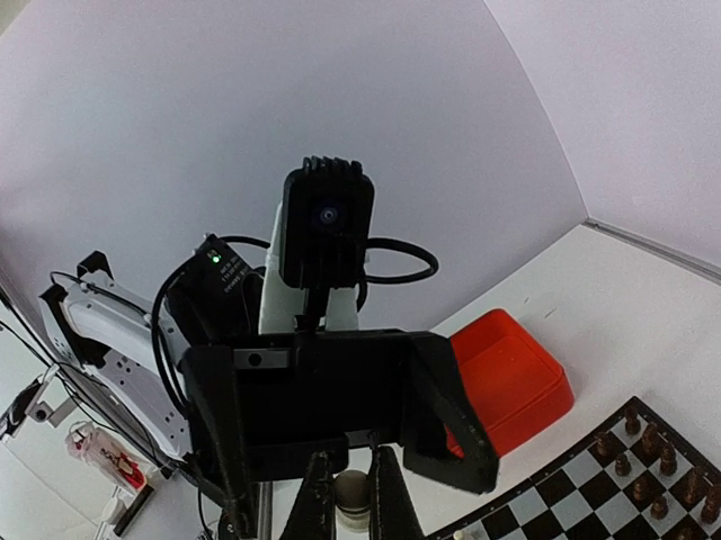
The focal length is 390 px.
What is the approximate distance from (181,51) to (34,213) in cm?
39.6

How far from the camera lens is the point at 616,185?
53.4cm

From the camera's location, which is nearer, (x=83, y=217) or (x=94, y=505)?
(x=83, y=217)

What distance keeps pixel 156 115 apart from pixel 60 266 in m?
0.33

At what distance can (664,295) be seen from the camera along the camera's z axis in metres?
0.40

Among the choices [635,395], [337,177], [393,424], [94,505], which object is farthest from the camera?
[94,505]

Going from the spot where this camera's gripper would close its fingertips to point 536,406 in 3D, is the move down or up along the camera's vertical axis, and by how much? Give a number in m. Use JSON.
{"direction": "down", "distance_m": 0.094}

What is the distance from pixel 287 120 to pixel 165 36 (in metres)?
0.25

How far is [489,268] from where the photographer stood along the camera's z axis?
0.69 metres

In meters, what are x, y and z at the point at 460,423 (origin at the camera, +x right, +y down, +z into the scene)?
(0.039, 0.055, 0.129)

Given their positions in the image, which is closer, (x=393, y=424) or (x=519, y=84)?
(x=393, y=424)

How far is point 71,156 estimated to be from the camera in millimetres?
521

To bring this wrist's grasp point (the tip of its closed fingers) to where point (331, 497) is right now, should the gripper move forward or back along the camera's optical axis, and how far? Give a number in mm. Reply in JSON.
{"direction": "back", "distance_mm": 20}

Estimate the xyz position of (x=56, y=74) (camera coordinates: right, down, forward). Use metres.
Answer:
(-0.506, -0.336, 0.470)

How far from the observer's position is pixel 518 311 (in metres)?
0.58

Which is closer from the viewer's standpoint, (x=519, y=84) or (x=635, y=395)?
(x=635, y=395)

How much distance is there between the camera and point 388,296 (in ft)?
2.22

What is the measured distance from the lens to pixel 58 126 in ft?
1.64

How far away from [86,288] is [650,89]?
2.252ft

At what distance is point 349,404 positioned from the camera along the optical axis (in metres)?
0.18

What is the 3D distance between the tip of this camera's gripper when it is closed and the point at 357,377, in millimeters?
82

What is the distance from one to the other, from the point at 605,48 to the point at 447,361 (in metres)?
0.48

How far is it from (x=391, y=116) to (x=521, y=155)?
0.25 metres

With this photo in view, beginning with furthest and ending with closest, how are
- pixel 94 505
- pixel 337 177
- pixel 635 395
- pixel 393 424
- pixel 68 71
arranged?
1. pixel 94 505
2. pixel 68 71
3. pixel 635 395
4. pixel 393 424
5. pixel 337 177

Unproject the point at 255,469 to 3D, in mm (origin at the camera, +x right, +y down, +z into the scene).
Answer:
(-45, 91, 157)

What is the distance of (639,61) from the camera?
332mm

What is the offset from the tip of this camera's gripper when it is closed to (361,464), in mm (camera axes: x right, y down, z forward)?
(12, 219, 404)
